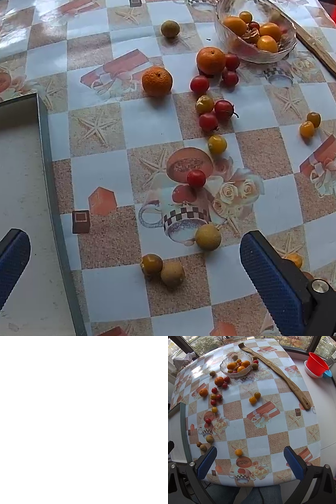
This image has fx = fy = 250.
Work out whether the patterned table at (115, 160) or the spot at (29, 15) is the more distant one. Reply in plain English. The spot at (29, 15) sits farther back.
How far from the patterned table at (115, 160) is the spot at (47, 162), in centimetres? Reply in plain English. 7.7 centimetres or so.
Distance from the spot at (139, 175) to the spot at (10, 311), in centimetres? Reply in plain English. Looks like 22.6 centimetres.
I'd like to know which is nearer the camera: the spot at (73, 221) or the spot at (217, 91). Reply in plain English. It looks like the spot at (73, 221) is nearer.
